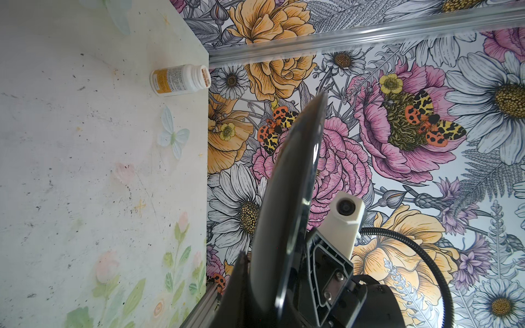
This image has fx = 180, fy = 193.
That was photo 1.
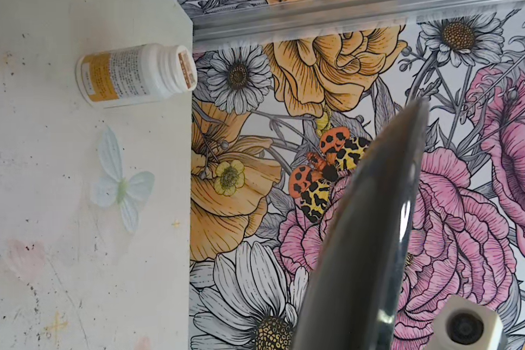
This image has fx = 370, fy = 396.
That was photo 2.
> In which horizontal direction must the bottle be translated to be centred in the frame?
right
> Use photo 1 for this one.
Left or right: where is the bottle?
left
